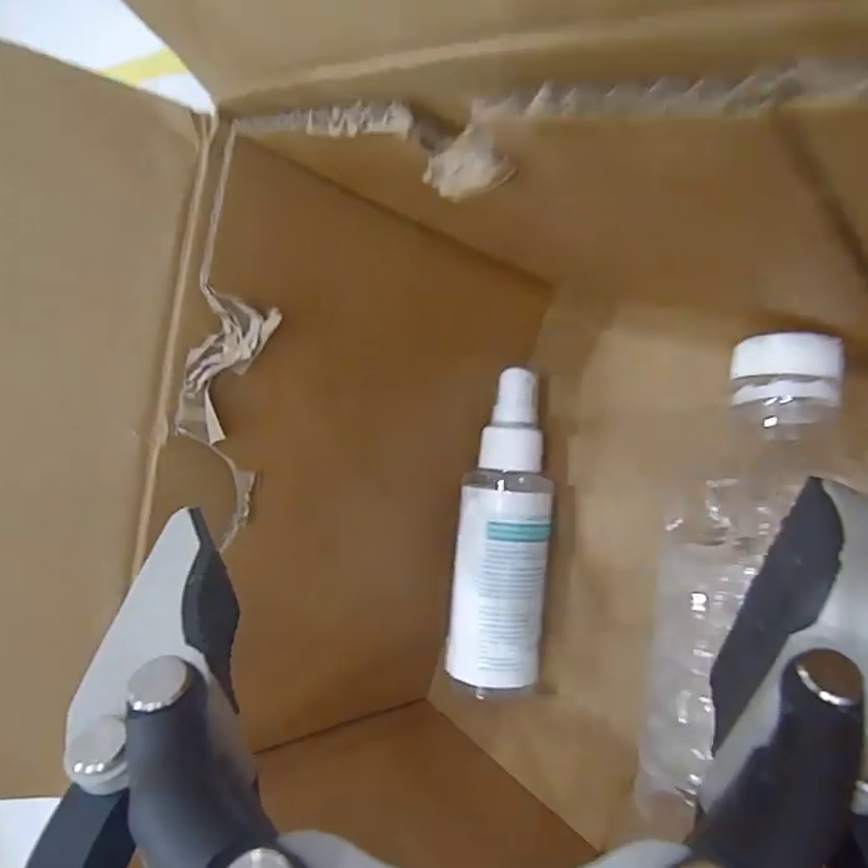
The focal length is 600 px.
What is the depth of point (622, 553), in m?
0.245
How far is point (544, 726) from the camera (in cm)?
26.9
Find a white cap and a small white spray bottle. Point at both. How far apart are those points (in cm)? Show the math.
White cap: at (510, 444), depth ≈ 24.8 cm
Small white spray bottle: at (504, 516), depth ≈ 24.3 cm
Gap across the image ≈ 3.0 cm
Depth gap = 24.8 - 24.3 = 0.5 cm
Straight-line distance = √(gap across the image² + depth gap²) = √(3.0² + 0.5²) = 3.0 cm
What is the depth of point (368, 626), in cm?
26.7
